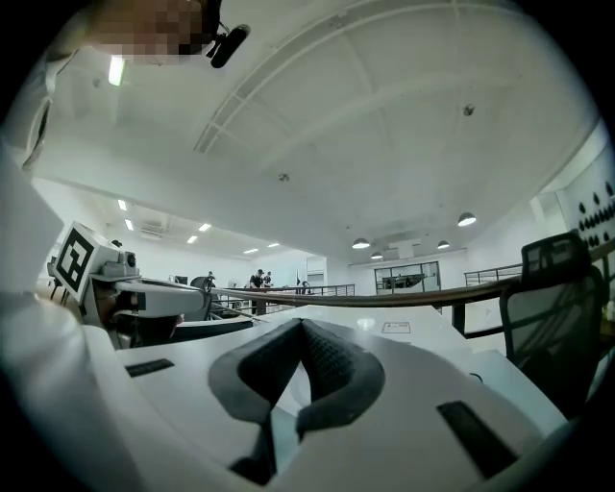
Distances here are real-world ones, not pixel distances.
Input: distance point 313,118 and point 245,220
Output: 2.37 metres
Input: For this image, determine the depth of point 403,199.
Output: 3.90 metres
Input: What depth would a depth sensor at the camera report for point 356,161?
Output: 2.90 metres
Input: Quick one: depth of point 245,220?
Output: 2.99 metres
Input: What depth does the camera see point 313,118 at?
Output: 1.97 metres
